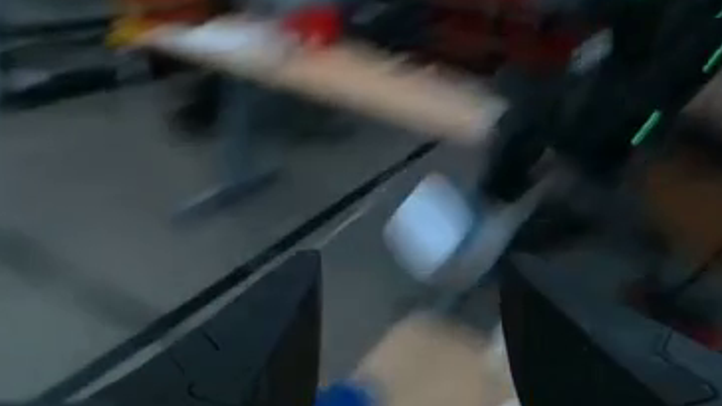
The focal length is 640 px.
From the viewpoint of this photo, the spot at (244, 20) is three hundred five centimetres away.
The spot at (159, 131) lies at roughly three hundred seventy-one centimetres from the camera.
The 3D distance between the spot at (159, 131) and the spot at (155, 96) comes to sixty-five centimetres.
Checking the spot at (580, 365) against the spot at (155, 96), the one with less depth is the spot at (580, 365).
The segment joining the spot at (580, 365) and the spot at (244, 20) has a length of three hundred sixteen centimetres.
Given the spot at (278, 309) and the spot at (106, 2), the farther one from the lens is the spot at (106, 2).
